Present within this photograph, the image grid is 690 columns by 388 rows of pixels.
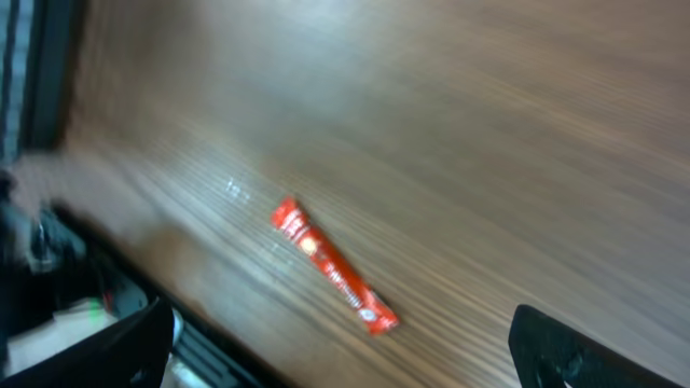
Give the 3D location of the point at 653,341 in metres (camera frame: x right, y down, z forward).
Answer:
(0.223, 0.106, 0.248)

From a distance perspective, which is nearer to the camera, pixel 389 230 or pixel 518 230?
pixel 518 230

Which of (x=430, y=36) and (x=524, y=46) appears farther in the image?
(x=430, y=36)

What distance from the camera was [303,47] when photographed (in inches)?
12.82

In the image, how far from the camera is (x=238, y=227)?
385mm

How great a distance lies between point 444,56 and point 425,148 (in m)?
0.07

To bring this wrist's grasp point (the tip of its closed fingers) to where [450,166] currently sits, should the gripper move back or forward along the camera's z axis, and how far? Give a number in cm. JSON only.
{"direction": "forward", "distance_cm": 19.3}

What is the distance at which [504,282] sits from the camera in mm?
283

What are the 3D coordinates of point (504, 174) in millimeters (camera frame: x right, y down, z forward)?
(127, -15, 273)

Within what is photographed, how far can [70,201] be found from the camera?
50.0 cm

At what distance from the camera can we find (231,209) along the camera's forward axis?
0.39 metres

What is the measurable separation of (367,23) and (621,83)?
19.4 cm

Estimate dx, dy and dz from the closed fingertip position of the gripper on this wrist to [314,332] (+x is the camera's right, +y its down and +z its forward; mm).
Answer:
(-28, 111, 268)

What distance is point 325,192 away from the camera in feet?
1.11

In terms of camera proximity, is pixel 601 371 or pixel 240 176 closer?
pixel 601 371

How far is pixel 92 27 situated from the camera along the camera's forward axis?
1.422 feet

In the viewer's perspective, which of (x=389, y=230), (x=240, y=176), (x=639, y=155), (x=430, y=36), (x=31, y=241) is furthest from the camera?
(x=31, y=241)

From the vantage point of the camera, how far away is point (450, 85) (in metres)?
0.28

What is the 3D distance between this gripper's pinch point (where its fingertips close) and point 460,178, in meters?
0.22

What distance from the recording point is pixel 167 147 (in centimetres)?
41.0

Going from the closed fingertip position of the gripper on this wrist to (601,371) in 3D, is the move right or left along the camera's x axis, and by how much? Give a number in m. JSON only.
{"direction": "right", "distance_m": 0.047}

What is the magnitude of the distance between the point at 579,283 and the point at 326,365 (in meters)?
0.25

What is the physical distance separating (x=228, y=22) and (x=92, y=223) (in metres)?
0.35

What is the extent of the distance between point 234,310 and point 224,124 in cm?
21.2

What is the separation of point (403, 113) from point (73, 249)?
0.47 m

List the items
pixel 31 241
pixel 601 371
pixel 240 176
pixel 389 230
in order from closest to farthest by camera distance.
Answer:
pixel 601 371 < pixel 389 230 < pixel 240 176 < pixel 31 241

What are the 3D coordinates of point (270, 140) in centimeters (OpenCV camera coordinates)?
(-7.2, -5.3, 35.4)
